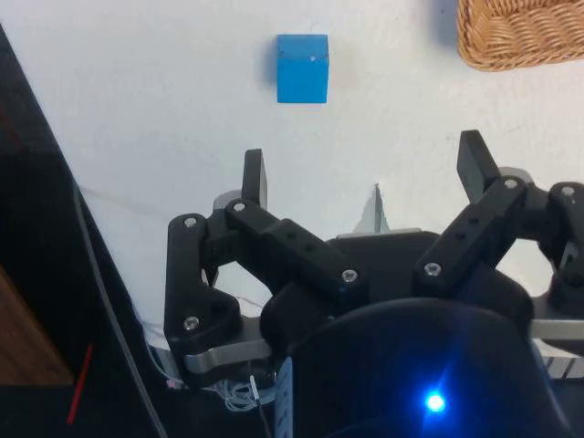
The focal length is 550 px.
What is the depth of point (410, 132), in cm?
64.2
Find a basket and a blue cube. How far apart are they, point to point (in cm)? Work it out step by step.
Basket: pixel (520, 33), depth ≈ 51.7 cm
Blue cube: pixel (303, 67), depth ≈ 52.8 cm
Gap across the image ≈ 20.2 cm
Depth gap = 52.8 - 51.7 = 1.1 cm
Straight-line distance = sqrt(gap across the image^2 + depth gap^2) = sqrt(20.2^2 + 1.1^2) = 20.2 cm
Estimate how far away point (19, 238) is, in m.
1.427
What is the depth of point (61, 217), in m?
1.485
